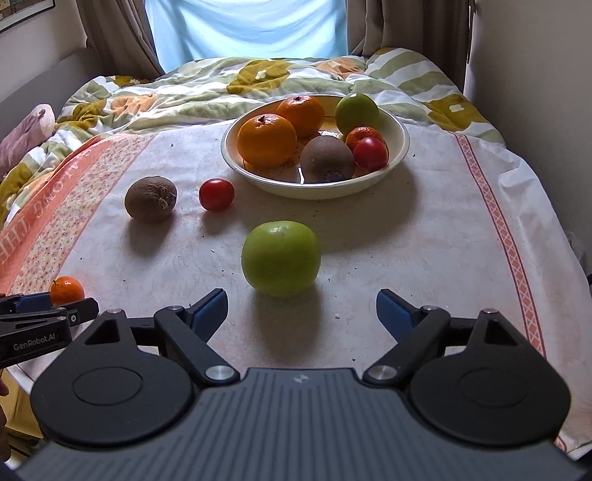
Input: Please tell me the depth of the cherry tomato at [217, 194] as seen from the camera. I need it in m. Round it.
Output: Somewhere near 0.24 m.
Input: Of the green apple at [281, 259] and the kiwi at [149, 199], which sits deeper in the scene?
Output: The kiwi is further.
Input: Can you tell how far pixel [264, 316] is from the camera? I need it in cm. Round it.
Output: It's about 19 cm away.
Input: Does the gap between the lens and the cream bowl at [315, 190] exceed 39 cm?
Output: Nope.
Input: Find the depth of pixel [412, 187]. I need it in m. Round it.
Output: The depth is 0.26 m.
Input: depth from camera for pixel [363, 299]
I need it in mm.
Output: The camera is 188 mm from pixel [363, 299].
